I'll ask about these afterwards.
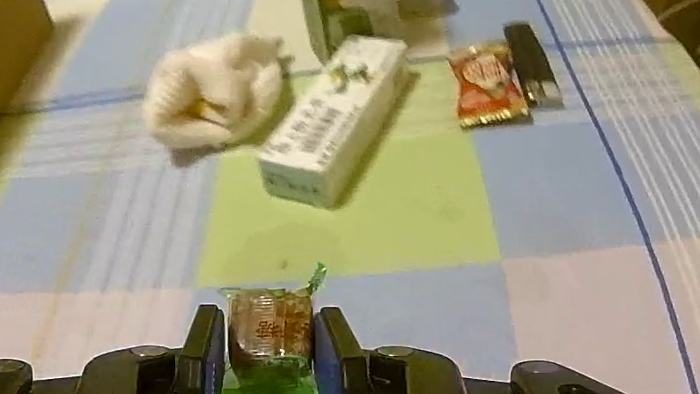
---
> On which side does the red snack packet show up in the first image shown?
right
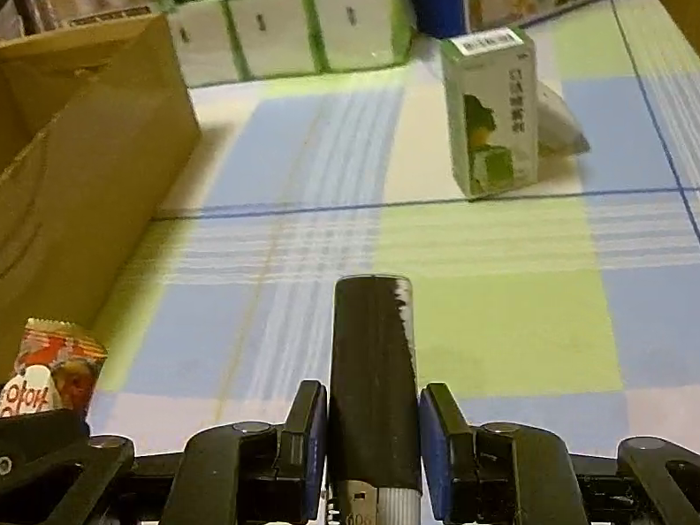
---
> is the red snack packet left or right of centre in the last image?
left
